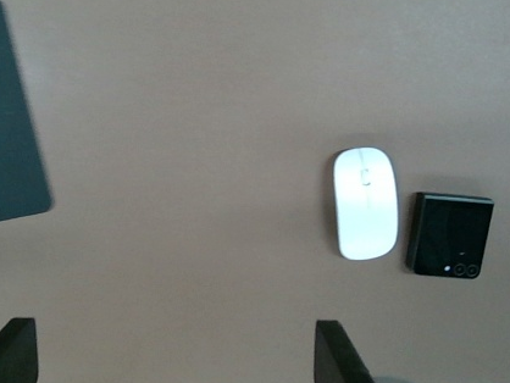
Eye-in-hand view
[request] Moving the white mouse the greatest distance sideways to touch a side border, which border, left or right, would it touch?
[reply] left
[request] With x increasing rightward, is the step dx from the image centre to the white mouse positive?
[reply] yes
